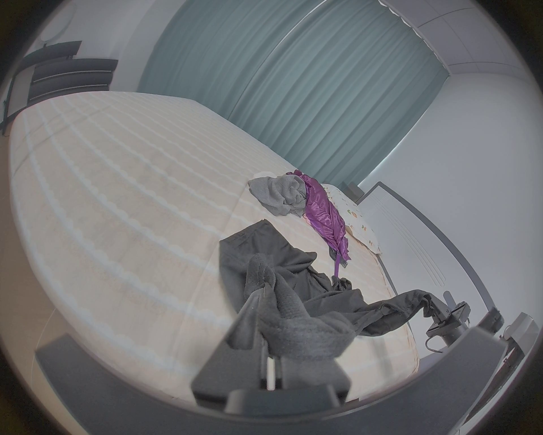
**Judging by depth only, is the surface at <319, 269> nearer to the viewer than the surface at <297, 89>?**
Yes.

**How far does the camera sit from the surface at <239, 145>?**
0.784 meters.

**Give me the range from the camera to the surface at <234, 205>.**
0.377 meters.

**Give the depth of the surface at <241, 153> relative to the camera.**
0.706 meters.

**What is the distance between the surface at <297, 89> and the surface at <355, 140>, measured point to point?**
0.823 meters.

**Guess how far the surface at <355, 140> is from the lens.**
1.377 meters.

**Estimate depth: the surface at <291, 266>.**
0.315 meters.

